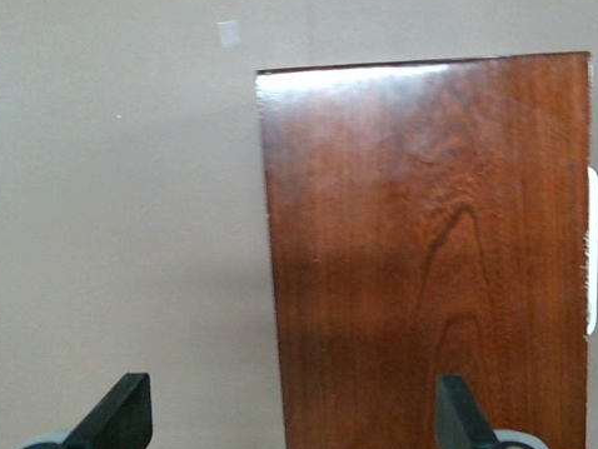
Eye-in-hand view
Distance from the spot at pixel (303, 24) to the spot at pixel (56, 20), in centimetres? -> about 29.3 cm
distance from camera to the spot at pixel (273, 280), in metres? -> about 0.397 m
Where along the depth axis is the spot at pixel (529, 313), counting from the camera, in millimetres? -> about 387 mm
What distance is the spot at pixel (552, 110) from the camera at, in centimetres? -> about 36.0 cm
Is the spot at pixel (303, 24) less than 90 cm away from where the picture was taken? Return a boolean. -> true
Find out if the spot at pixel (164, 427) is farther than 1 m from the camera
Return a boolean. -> false
